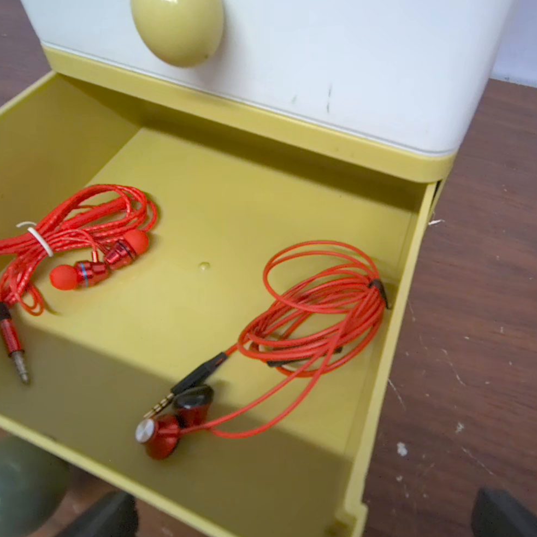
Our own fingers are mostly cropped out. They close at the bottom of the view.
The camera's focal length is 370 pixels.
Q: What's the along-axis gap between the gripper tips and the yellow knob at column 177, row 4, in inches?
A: 3 inches
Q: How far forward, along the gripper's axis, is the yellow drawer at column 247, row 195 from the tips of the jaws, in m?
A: 0.17 metres
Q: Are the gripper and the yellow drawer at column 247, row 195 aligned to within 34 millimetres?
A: nope
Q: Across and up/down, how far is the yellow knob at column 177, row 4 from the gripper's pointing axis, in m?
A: left 0.04 metres, up 0.11 metres
